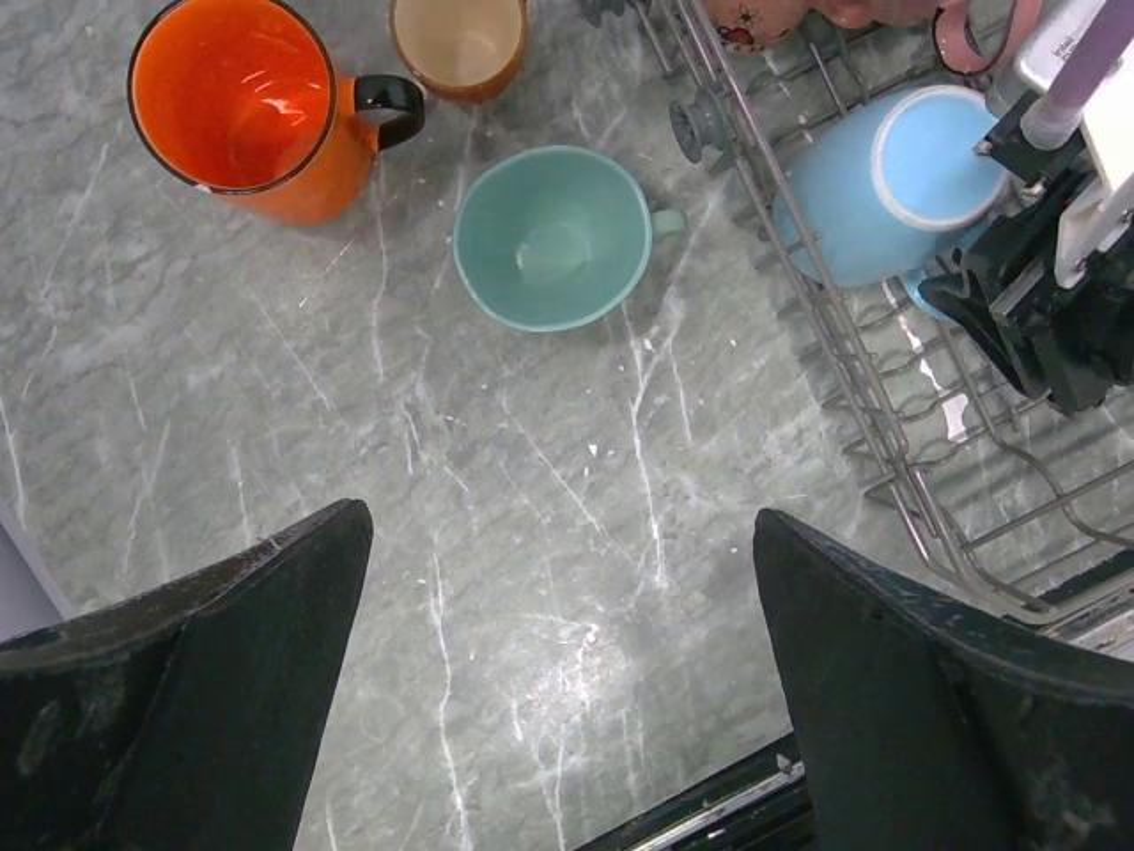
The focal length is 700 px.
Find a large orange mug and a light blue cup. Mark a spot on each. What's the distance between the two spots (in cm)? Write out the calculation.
Large orange mug: at (241, 101), depth ≈ 36.8 cm
Light blue cup: at (557, 231), depth ≈ 38.7 cm
Offset across the image ≈ 18.1 cm
Depth offset = 38.7 − 36.8 = 1.9 cm
Distance = √(offset across the image² + depth offset²) = √(18.1² + 1.9²) = 18.2 cm
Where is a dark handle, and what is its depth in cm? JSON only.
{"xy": [380, 89], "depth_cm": 31.1}
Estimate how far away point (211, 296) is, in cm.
38.9
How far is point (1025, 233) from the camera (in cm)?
23.3
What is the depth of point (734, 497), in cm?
40.5
